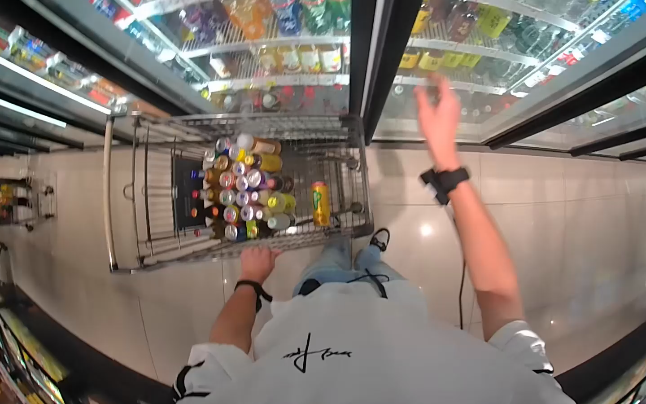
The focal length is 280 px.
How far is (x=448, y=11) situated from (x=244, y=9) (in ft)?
1.937

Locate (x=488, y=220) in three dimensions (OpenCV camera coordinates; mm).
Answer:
(252, 34, 367)

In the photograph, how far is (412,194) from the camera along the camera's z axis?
4.763ft

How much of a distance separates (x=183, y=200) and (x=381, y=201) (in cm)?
102.5

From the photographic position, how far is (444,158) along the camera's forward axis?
40.4 cm

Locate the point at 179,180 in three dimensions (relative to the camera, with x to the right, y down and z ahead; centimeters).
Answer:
(-52.3, -6.6, 90.1)

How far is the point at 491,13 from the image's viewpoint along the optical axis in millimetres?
558

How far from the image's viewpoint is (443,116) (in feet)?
1.306

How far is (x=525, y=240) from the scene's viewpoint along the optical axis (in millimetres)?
1413

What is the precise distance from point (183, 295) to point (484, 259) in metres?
1.768

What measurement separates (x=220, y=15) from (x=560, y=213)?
218.0 cm

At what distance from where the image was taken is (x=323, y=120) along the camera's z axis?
1.542 metres

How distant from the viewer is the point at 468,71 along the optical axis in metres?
0.886

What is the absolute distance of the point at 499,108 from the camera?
3.278 ft

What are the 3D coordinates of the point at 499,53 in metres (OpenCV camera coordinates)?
(0.562, -0.465, 0.651)

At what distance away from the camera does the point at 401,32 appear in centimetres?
38.0

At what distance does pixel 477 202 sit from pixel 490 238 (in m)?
0.062
